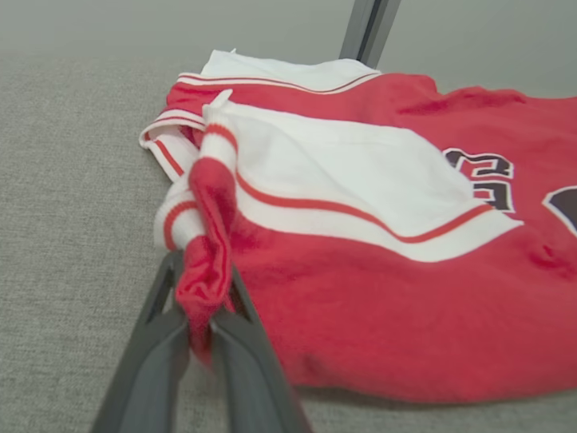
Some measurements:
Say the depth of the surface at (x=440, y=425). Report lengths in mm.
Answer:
135mm.
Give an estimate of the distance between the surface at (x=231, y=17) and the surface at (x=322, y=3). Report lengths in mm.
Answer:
136mm.
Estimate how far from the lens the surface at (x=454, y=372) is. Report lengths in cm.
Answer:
13.5cm.
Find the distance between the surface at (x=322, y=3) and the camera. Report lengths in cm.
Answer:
62.0cm.
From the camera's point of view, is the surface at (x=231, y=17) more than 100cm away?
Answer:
No.
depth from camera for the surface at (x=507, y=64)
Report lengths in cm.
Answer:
72.3cm.
